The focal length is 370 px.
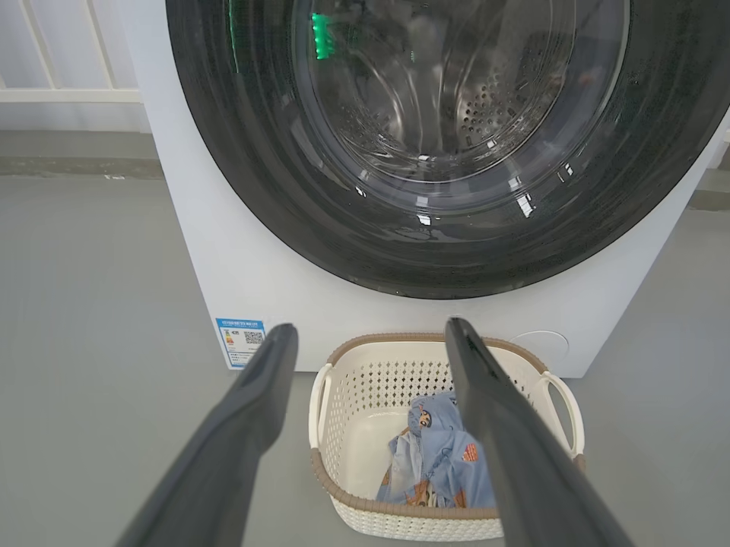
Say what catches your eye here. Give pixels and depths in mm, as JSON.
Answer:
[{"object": "basket", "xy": [353, 425], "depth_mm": 540}, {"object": "door", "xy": [459, 137], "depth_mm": 405}]

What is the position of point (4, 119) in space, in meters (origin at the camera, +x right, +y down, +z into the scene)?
(-1.250, -0.534, 1.279)

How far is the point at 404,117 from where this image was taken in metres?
0.395

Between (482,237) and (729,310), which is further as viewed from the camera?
(729,310)

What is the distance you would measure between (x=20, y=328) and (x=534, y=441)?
0.894 meters

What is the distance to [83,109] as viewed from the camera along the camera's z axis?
127.9 cm

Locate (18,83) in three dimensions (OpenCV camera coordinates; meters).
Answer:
(-1.060, -0.584, 1.124)

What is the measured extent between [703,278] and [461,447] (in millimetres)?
842

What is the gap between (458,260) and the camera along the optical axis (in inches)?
16.22

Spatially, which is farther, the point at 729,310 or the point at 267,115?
the point at 729,310

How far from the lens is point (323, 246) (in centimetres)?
40.8

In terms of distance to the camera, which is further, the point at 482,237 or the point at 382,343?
the point at 382,343

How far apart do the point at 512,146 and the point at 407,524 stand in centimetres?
39.9

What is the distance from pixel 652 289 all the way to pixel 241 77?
35.85 inches

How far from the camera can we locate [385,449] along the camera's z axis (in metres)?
0.522

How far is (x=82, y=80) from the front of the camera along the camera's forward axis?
113.0 cm

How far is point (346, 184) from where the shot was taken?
390 mm

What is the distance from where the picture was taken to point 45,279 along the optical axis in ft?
2.586
